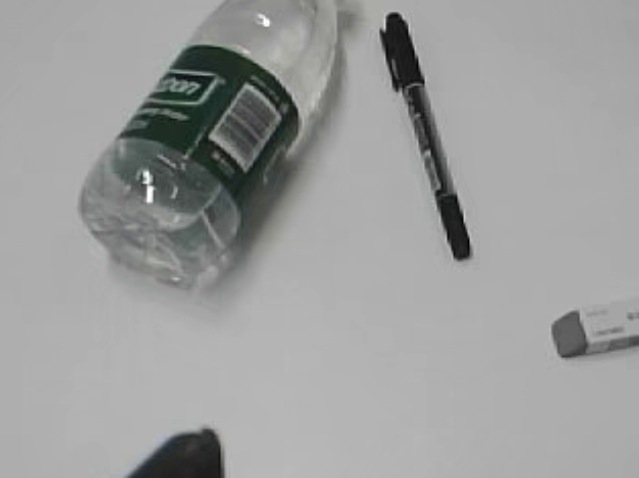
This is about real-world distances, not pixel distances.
1. How long would a straight line from the spot at (x=109, y=397) to the spot at (x=501, y=3) be?
Approximately 0.266 m
2. Estimate the distance between the camera and the spot at (x=631, y=68).
Approximately 0.461 m
3. Report the depth value at the spot at (x=109, y=397).
Approximately 0.386 m
4. farther from camera: the spot at (x=399, y=346) or the spot at (x=501, y=3)?
The spot at (x=501, y=3)
5. What is the depth value of the spot at (x=339, y=111)?
Approximately 0.459 m
6. How far apart, point to point, are the spot at (x=339, y=111) and the spot at (x=29, y=340)?
Approximately 0.165 m
7. How much distance separates the camera from the spot at (x=176, y=329)?
Approximately 0.400 m
